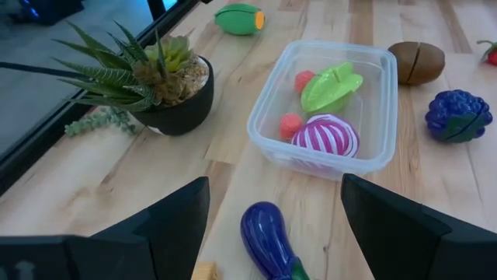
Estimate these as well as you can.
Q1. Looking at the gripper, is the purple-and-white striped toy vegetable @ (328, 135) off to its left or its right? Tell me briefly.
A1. right

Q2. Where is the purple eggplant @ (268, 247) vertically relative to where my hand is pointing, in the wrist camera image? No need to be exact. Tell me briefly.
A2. It's 8 cm down.

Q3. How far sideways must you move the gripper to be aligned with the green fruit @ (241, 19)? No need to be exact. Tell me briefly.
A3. From here, 3 cm left.

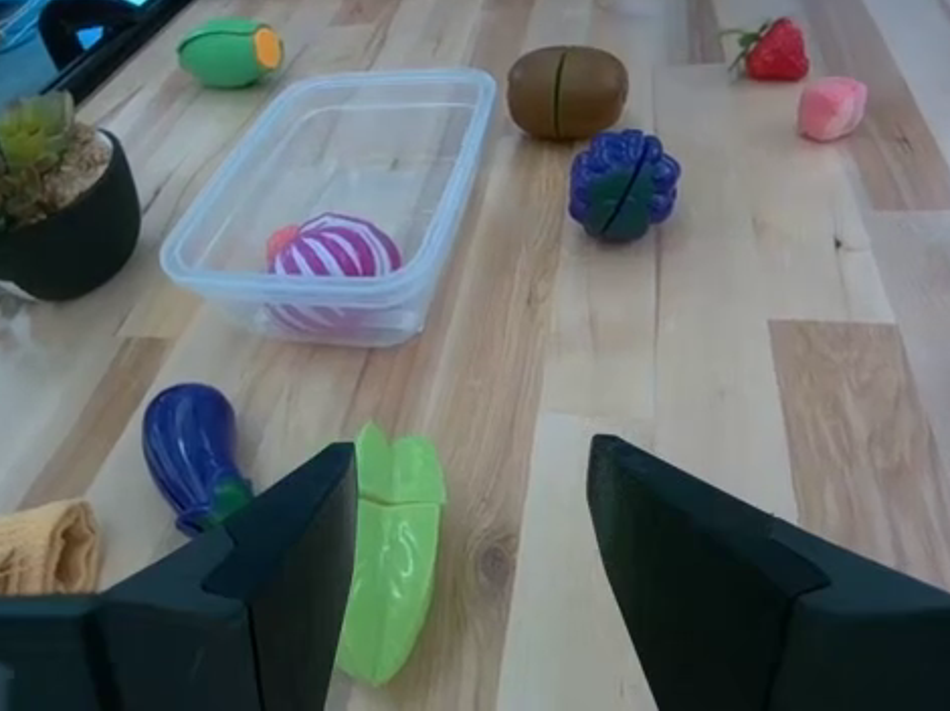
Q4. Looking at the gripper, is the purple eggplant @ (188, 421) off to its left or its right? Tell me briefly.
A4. left

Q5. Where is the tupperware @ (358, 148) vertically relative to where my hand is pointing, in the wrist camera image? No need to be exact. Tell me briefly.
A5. It's 4 cm up.

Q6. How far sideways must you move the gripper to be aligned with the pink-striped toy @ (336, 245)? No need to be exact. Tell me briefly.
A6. From here, 4 cm left.

